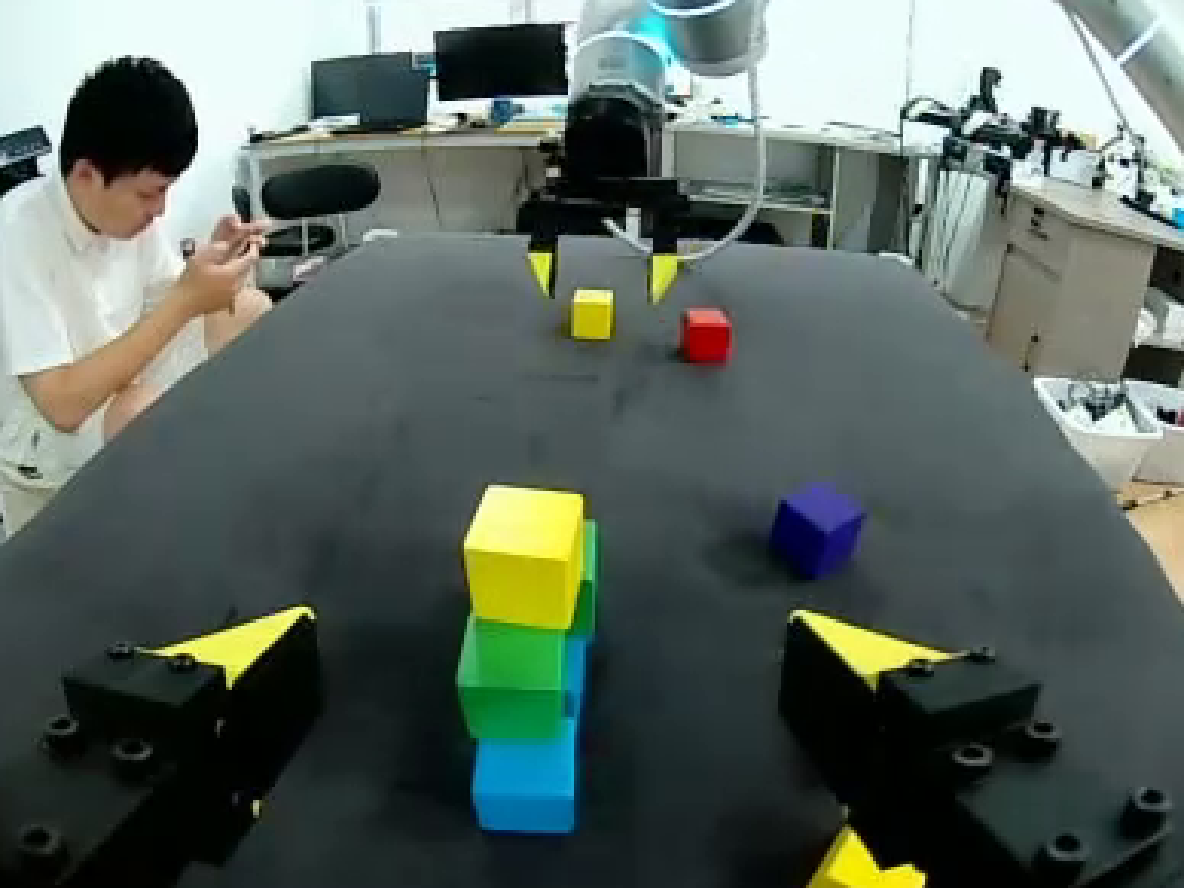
**Regardless of apparent size in the photo, which is smaller, the blue cube @ (523,782) or the purple cube @ (819,523)?
(A) the purple cube
(B) the blue cube**
(B)

**From the camera's view, to reach the purple cube @ (819,523), which way must the yellow cube @ (529,532) travel horizontally?
(A) left
(B) right**
(B)

**Based on the image, is the yellow cube @ (529,532) more than 1.5 cm across?
(A) No
(B) Yes**
(B)

**Left or right: which way does the purple cube @ (819,523) travel to reach the blue cube @ (523,782) in this shot?
(A) right
(B) left**
(B)

**Picture-wise, does getting the purple cube @ (819,523) to the red cube @ (706,328) require moving it down or up?
(A) down
(B) up**
(B)

**The blue cube @ (523,782) doesn't move. Which way, right or left, does the red cube @ (706,328) need to travel in the image to reach it?
(A) right
(B) left**
(B)

